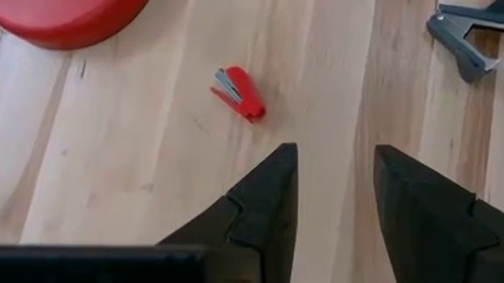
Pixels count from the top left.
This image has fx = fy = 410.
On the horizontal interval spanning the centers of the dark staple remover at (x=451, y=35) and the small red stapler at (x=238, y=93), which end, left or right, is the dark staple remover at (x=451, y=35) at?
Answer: Right.
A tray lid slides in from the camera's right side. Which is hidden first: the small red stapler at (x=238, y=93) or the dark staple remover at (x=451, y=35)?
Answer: The dark staple remover.
